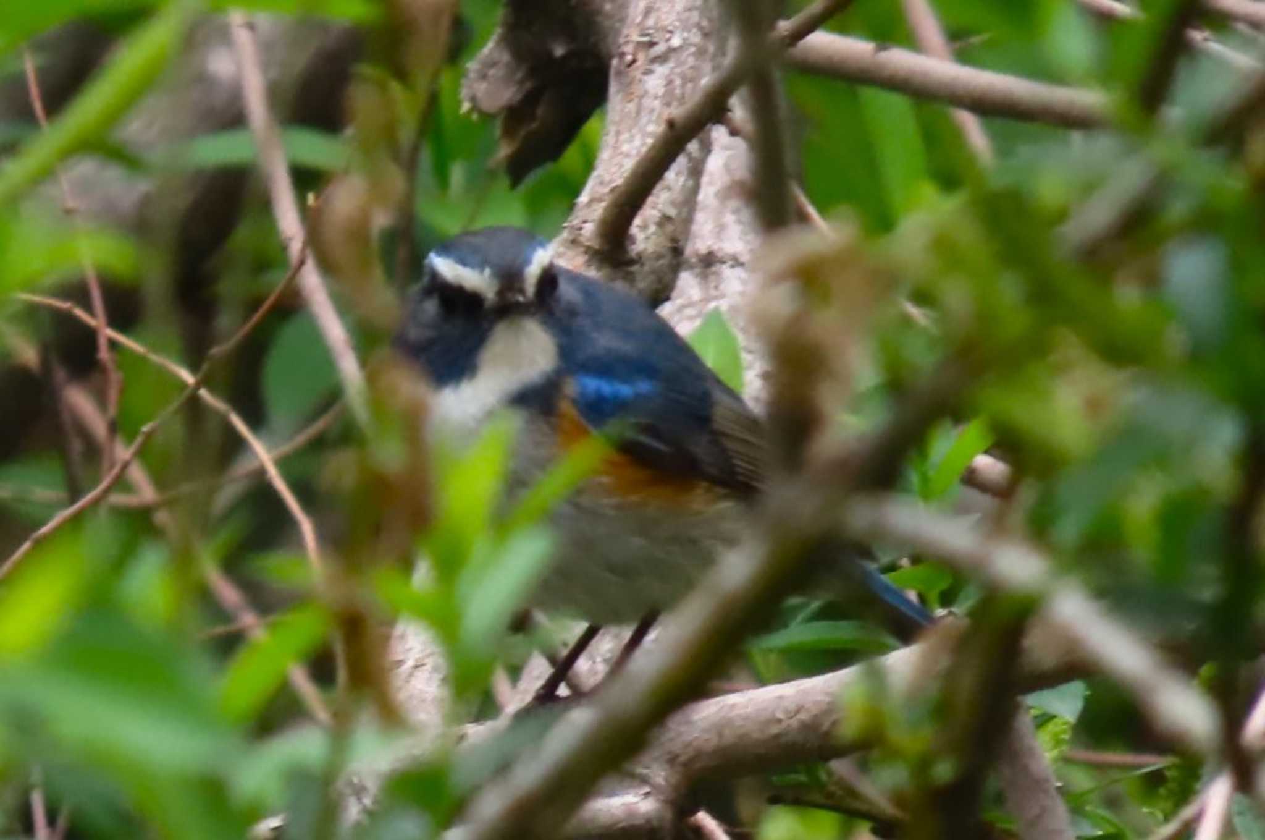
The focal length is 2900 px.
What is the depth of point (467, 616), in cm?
31.2
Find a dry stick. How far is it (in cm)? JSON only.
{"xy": [90, 276], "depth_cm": 57.0}
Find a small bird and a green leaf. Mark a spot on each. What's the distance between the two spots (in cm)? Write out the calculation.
Small bird: pixel (573, 398), depth ≈ 55.6 cm
Green leaf: pixel (248, 153), depth ≈ 53.6 cm
Gap in the image plane ≈ 7.5 cm
Depth gap = 55.6 − 53.6 = 2.0 cm
Total distance = √(gap in the image plane² + depth gap²) = √(7.5² + 2.0²) = 7.8 cm
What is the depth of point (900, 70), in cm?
54.4
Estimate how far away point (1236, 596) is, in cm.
29.2
